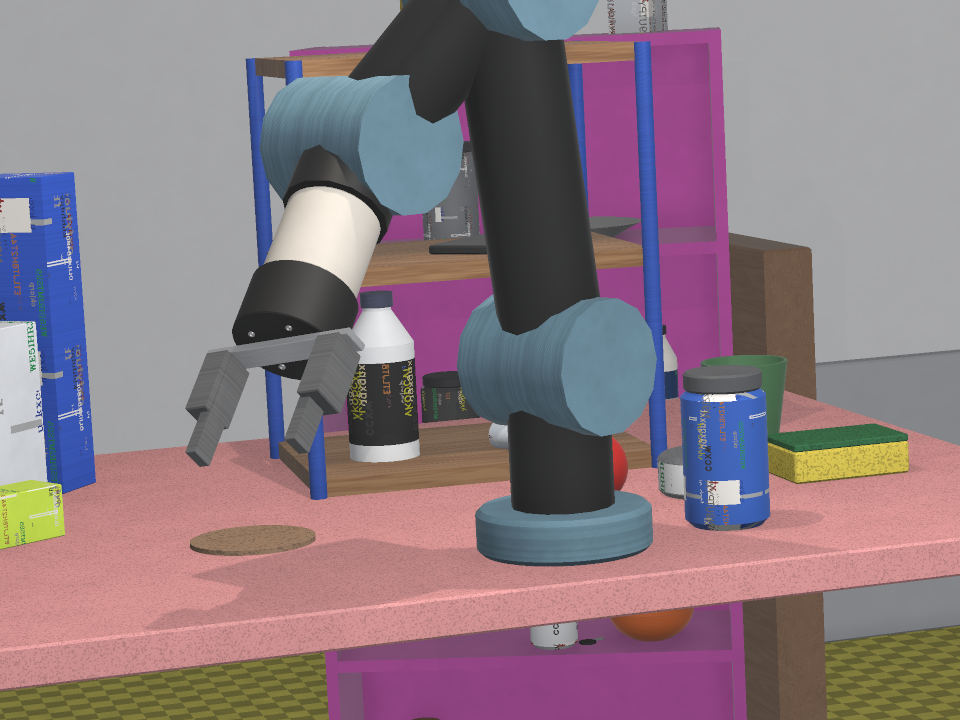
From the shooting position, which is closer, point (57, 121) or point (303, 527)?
point (303, 527)

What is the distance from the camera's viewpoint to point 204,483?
243.1 cm

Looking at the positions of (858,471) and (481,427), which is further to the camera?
(481,427)

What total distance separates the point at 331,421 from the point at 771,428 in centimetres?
167.4

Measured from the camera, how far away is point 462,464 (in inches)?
93.29

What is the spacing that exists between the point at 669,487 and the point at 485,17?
19.60 inches

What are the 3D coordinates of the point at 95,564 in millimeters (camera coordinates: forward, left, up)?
(2094, 305, -162)

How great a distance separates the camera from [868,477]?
229.6 cm

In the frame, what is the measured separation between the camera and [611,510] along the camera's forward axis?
2.026 metres

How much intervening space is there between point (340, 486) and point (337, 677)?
1.714 metres

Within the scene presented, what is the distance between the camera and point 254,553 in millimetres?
2099

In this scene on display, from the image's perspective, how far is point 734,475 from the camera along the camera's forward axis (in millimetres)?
2088

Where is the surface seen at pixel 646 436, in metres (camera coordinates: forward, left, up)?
(2.566, -0.162, -0.074)

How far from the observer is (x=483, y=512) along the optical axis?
2.044m

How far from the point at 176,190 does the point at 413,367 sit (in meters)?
3.503

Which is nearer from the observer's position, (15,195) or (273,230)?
(15,195)

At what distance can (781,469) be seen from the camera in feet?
7.568
